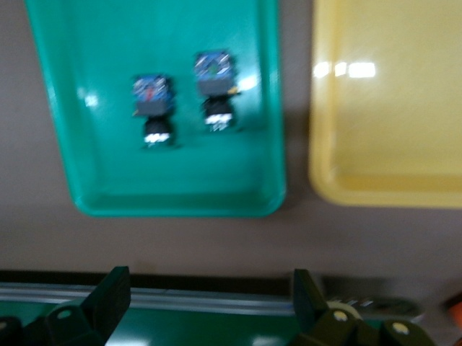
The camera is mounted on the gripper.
the green plastic tray located at 95,43 ahead of fingertips along the gripper's axis (meters) = 0.164
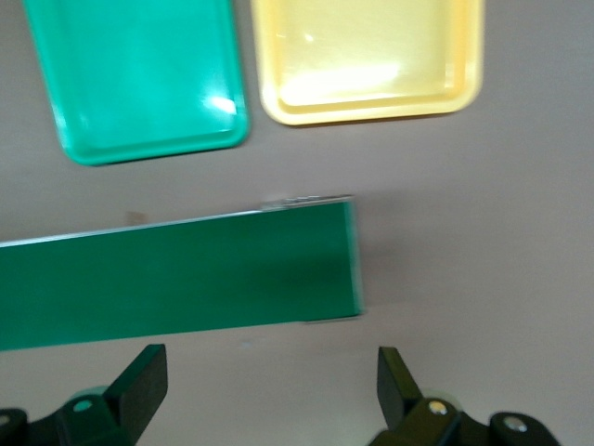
the yellow tray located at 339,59 ahead of fingertips along the gripper's axis (meters) = 0.324
